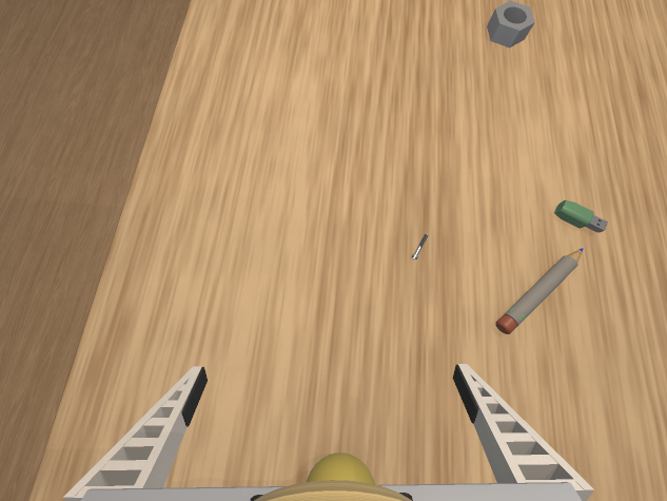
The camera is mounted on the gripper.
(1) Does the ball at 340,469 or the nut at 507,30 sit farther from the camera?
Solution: the nut
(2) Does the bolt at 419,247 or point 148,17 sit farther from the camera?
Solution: point 148,17
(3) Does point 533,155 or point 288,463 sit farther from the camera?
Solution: point 533,155
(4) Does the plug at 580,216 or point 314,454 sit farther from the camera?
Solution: the plug at 580,216
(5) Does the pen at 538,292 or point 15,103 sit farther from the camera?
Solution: point 15,103
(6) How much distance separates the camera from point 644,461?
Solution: approximately 7.7 inches
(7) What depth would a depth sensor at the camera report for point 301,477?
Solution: approximately 7.6 inches
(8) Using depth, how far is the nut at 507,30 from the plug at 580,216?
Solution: approximately 7.1 inches
